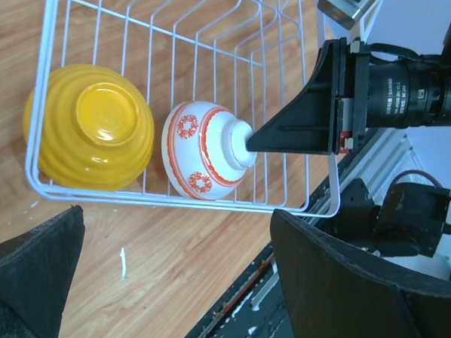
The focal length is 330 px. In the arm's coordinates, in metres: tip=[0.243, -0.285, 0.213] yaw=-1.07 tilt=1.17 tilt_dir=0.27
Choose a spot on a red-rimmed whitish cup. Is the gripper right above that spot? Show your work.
Red-rimmed whitish cup: pixel (208, 159)
Spot straight below the gripper: (81, 232)
Gap right in the picture ≈ 0.103 m
Gap up in the picture ≈ 0.072 m
Picture right, in the arm's axes = (cos(yaw), sin(yaw)) = (cos(-1.07), sin(-1.07)) = (0.480, -0.877)
Picture up, in the arm's axes = (-sin(yaw), cos(yaw)) = (0.877, 0.480)
Move = gap right × picture right + gap up × picture up = 0.103 × (0.480, -0.877) + 0.072 × (0.877, 0.480) = (0.113, -0.056) m
New position = tip + move = (0.243, -0.285) + (0.113, -0.056) = (0.356, -0.341) m
Distance to move = √(0.113² + (-0.056)²) = 0.126 m
Lined up (within 0.02 m)? 0.126 ≥ 0.02, so no
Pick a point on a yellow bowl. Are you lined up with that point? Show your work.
Yellow bowl: pixel (97, 135)
Spot straight below the gripper: (81, 232)
Gap right in the picture ≈ -0.009 m, after correcting for the viewing angle (in raw pixels, the point is right of the landing spot)
Gap up in the picture ≈ 0.076 m
Picture right, in the arm's axes = (cos(yaw), sin(yaw)) = (cos(-1.07), sin(-1.07)) = (0.480, -0.877)
Picture up, in the arm's axes = (-sin(yaw), cos(yaw)) = (0.877, 0.480)
Move = gap right × picture right + gap up × picture up = -0.009 × (0.480, -0.877) + 0.076 × (0.877, 0.480) = (0.062, 0.044) m
New position = tip + move = (0.243, -0.285) + (0.062, 0.044) = (0.305, -0.241) m
Distance to move = √(0.062² + 0.044²) = 0.076 m
Lined up (within 0.02 m)? 0.076 ≥ 0.02, so no
